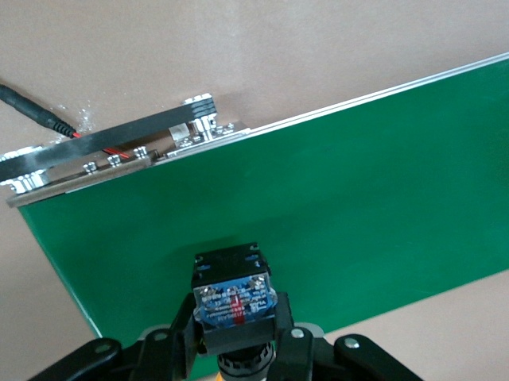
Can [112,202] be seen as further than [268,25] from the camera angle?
No

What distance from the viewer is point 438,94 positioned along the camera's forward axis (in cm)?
17.5

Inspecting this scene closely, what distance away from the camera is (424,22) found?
0.757 ft

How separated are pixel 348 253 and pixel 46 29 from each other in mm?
242

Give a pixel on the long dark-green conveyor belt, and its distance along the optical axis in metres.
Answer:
[334,222], 0.191 metres

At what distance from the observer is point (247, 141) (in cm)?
16.8

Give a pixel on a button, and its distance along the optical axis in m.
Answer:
(235, 304), 0.131 m

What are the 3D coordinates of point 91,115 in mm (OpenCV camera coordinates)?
(-117, -56, 216)

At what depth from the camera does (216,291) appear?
0.422 feet

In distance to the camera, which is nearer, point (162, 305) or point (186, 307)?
point (186, 307)

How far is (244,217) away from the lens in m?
0.182

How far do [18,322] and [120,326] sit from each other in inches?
5.19

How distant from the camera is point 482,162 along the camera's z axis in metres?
0.194

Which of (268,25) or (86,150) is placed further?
(268,25)

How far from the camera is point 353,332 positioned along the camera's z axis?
0.317 m

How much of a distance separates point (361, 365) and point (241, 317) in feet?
0.176

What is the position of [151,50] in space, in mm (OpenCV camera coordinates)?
(-72, -98, 209)

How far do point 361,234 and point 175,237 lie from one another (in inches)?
4.55

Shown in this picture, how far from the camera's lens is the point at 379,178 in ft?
0.611
